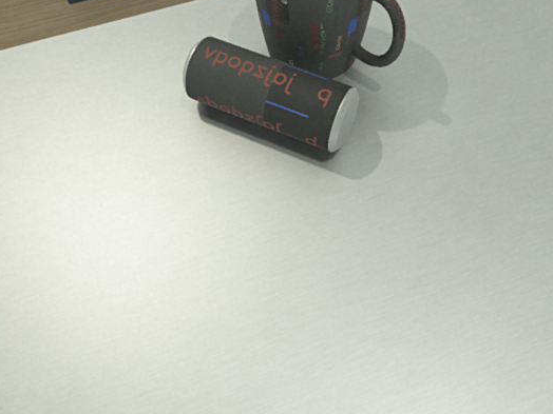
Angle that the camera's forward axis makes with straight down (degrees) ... 29
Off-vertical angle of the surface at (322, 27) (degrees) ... 3
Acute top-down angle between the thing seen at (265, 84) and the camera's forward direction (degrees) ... 59
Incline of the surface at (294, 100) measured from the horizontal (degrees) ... 33
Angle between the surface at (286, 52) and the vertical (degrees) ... 7
